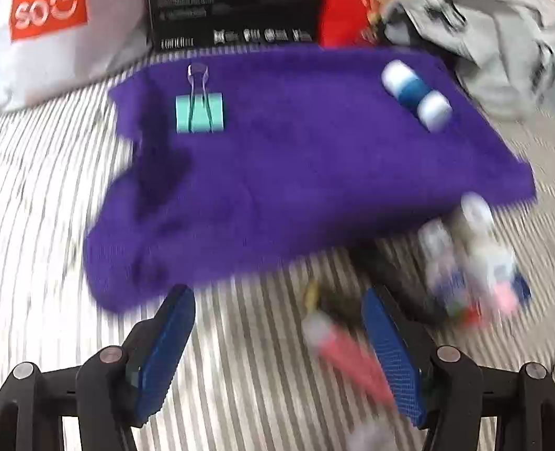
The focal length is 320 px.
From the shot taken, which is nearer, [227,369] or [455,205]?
[227,369]

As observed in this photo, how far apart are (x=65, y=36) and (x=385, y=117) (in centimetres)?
33.2

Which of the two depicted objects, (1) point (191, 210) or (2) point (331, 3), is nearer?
(1) point (191, 210)

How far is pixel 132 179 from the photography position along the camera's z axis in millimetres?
187

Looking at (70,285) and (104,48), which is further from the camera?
(104,48)

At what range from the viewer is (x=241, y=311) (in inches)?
7.48

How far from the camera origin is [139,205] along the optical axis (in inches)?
7.20

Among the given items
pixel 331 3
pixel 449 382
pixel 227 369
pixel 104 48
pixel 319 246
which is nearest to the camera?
pixel 449 382

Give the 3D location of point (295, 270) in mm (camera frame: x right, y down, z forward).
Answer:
(12, 29, 208)

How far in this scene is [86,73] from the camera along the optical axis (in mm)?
276

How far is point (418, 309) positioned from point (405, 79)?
0.235 meters

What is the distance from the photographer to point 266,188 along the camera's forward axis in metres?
0.235

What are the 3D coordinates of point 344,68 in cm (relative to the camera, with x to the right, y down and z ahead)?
(7.3, -17.0, 31.4)

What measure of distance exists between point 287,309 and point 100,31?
0.315m

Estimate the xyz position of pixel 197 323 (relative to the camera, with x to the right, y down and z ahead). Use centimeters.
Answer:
(-4.8, 5.9, 18.4)

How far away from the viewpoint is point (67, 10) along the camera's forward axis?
0.650 feet

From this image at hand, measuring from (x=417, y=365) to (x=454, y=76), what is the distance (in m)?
0.422

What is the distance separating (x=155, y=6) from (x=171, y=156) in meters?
0.203

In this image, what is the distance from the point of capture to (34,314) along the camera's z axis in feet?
0.558

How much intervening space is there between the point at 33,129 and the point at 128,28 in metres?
0.153

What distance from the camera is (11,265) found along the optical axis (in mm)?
186

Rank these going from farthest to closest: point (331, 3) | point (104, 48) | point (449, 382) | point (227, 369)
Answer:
point (331, 3), point (104, 48), point (227, 369), point (449, 382)

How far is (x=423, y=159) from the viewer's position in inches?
10.56
